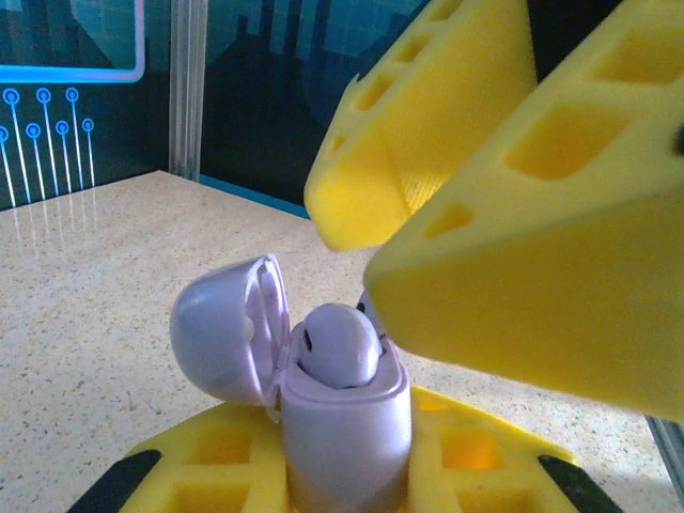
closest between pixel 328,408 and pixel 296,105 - Pixel 328,408
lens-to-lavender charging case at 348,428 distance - 5.5 cm
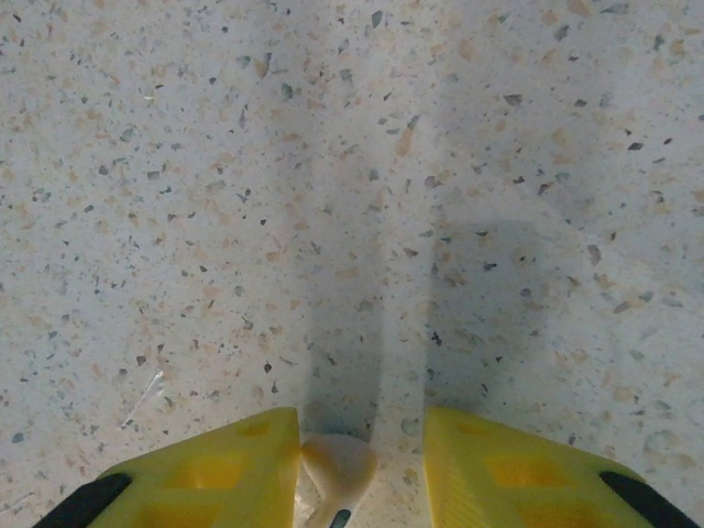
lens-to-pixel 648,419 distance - 8.4 cm
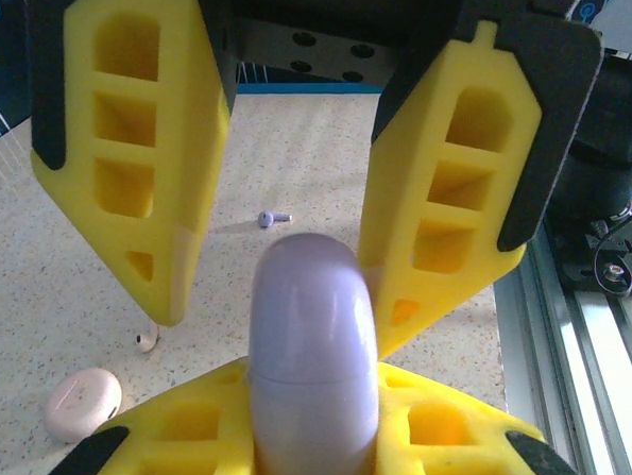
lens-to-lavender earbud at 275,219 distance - 42.1 cm
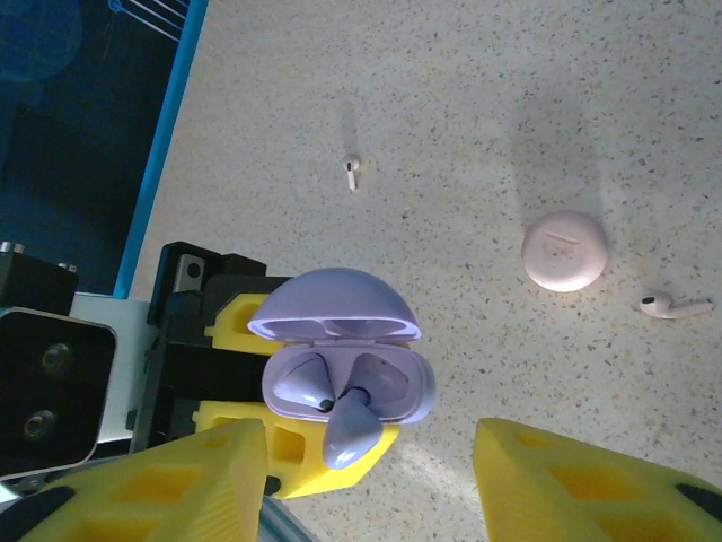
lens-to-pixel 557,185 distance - 28.8 cm
